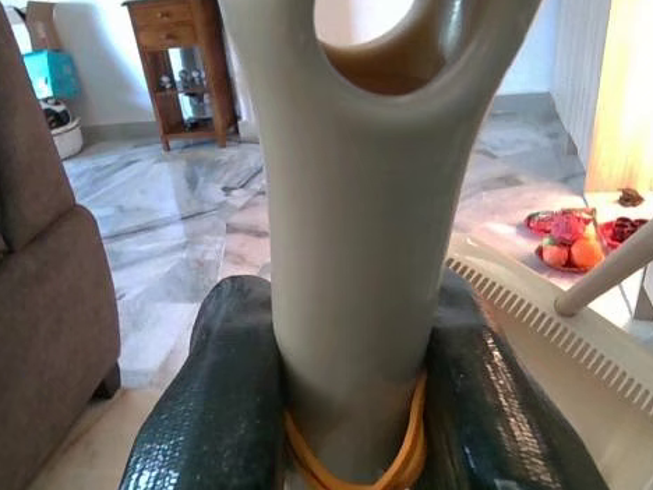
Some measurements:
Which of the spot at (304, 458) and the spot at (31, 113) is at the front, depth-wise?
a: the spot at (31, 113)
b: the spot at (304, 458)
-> b
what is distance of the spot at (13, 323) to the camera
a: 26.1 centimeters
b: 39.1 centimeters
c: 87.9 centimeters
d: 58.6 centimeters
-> c
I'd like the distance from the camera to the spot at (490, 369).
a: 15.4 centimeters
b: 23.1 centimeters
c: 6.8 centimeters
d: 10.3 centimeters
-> c
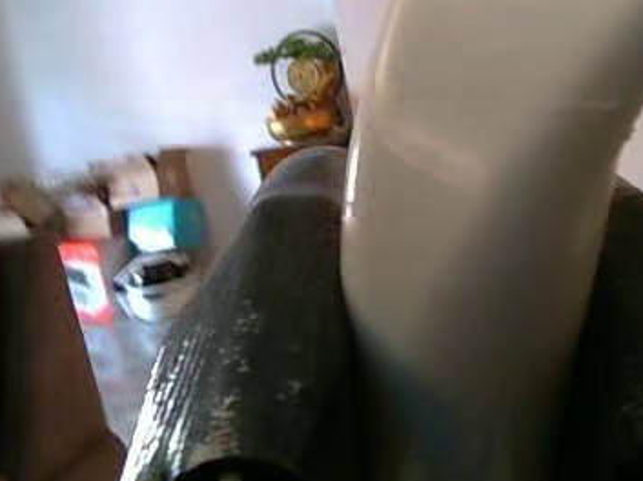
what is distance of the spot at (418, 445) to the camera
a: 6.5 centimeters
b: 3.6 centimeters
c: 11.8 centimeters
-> a
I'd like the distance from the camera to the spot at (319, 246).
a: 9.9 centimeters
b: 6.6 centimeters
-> b
